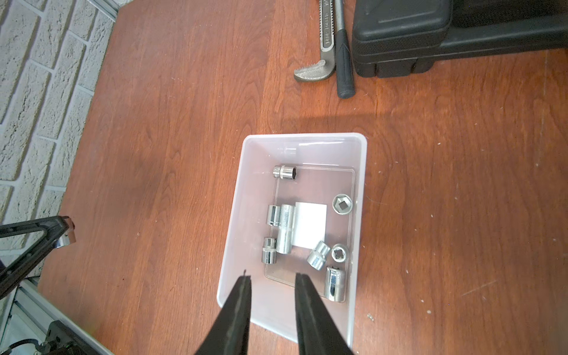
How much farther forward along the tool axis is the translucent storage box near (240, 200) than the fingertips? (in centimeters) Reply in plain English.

Something like 9.6 cm.

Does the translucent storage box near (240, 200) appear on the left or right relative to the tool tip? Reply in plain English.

Going by the photo, left.

